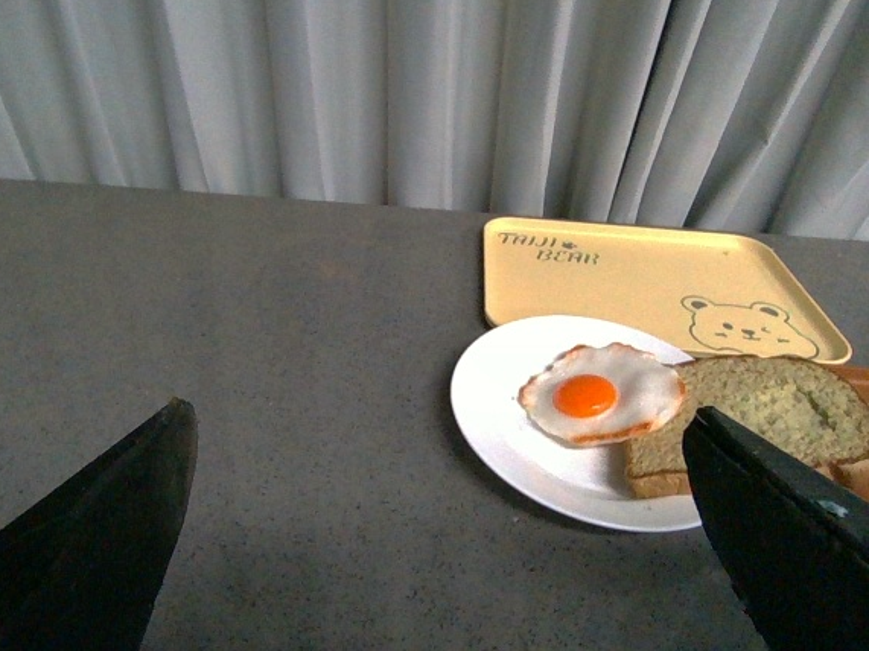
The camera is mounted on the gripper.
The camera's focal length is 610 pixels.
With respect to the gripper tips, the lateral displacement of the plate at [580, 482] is five inches right.
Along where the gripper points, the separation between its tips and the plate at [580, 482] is eight inches.
